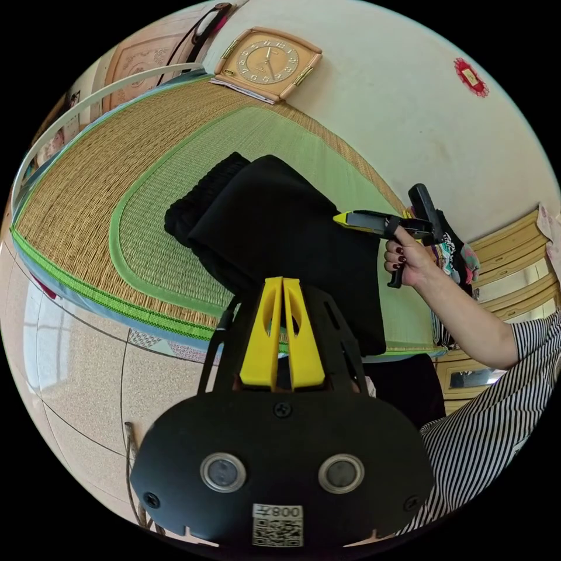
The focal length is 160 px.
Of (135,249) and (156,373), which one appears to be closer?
(135,249)

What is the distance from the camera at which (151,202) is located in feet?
0.584

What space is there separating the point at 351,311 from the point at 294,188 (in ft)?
0.781

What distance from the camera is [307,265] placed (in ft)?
0.823

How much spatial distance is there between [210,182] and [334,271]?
0.805ft

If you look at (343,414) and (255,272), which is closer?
(343,414)

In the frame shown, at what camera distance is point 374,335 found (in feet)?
0.988

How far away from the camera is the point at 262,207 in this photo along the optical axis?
20.9cm

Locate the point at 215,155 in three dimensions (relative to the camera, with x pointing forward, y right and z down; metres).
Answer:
(0.258, -0.136, -0.267)

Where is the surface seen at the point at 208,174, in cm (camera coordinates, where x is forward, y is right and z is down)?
(18.7, -10.2, -15.6)

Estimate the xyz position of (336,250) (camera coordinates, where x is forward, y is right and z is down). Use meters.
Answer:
(0.298, 0.104, -0.066)

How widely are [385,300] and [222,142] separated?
574 millimetres

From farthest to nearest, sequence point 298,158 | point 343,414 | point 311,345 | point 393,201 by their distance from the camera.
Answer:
point 393,201
point 298,158
point 311,345
point 343,414

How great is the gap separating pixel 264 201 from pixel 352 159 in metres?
0.765

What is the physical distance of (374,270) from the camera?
372 mm

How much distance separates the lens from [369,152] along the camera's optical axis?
70.4 centimetres

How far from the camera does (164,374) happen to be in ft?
1.925

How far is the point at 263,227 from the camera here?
0.690ft

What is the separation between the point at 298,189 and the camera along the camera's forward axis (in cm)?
25.0

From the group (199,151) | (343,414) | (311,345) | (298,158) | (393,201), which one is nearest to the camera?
(343,414)

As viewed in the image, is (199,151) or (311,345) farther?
(199,151)

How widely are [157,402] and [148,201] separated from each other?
0.863 metres

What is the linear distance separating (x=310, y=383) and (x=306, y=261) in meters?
0.208
